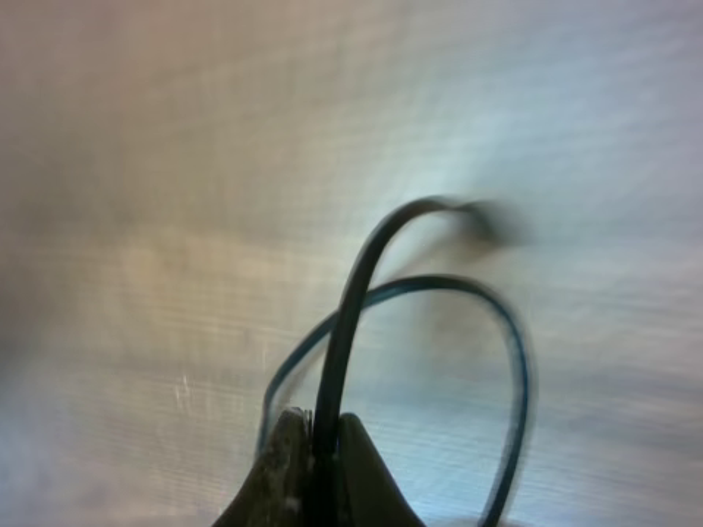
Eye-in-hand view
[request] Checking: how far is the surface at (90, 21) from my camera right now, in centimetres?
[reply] Approx. 28.8cm.
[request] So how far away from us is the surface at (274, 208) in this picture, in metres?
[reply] Approx. 0.264m.
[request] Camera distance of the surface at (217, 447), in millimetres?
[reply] Approx. 278mm.
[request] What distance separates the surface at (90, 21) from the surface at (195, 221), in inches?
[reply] Approx. 5.8in.
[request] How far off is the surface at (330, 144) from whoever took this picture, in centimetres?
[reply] Approx. 25.5cm.
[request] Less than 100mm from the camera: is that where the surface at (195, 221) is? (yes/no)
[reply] No.
